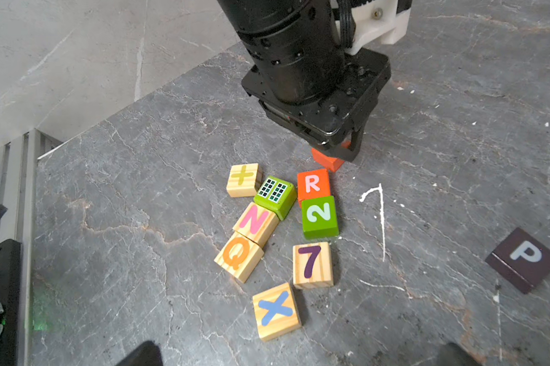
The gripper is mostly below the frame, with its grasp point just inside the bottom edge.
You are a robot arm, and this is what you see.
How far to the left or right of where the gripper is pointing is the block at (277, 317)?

2.0 centimeters to the left

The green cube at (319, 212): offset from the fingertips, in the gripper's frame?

1.2 centimeters to the right, then 3.4 centimeters down, then 14.6 centimeters forward

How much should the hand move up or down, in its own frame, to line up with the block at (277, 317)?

7.8 centimeters down

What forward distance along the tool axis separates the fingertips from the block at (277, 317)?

8.2 centimeters

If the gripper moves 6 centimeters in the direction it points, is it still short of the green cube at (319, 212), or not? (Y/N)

Y

